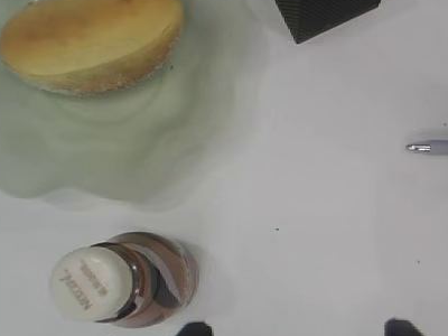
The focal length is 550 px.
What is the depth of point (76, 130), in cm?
40.0
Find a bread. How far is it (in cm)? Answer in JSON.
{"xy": [92, 35], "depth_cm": 34.6}
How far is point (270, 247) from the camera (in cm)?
40.3
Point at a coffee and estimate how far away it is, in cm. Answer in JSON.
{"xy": [121, 282], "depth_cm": 24.5}
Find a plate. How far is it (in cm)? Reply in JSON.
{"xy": [99, 133], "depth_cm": 40.1}
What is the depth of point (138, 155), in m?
0.400
